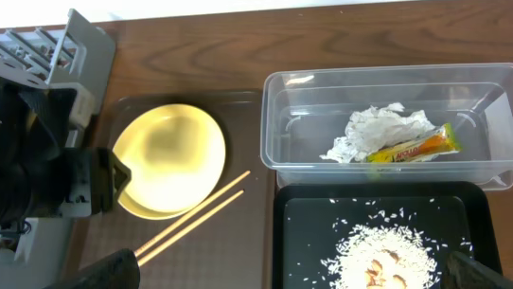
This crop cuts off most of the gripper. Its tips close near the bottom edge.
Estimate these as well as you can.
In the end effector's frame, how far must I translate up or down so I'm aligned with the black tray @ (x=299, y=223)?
down by 7 in
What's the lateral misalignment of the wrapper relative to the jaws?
right by 7 in
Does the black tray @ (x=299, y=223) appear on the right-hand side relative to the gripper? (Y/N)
Y
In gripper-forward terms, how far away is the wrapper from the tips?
around 13 in
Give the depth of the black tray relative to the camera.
around 17 in
